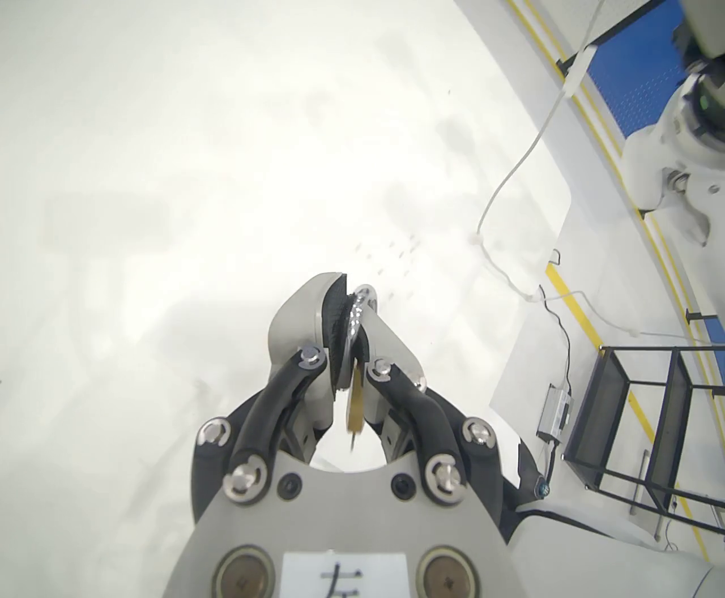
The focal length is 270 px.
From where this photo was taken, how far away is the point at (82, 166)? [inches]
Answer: Around 6.2 inches
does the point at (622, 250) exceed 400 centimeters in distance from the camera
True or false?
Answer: False
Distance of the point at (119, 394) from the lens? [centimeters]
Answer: Around 15.9 centimeters
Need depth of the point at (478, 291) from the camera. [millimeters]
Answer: Around 318 millimeters
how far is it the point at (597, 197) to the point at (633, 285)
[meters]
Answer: Around 0.836 meters
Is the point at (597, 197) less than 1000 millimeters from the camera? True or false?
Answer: False
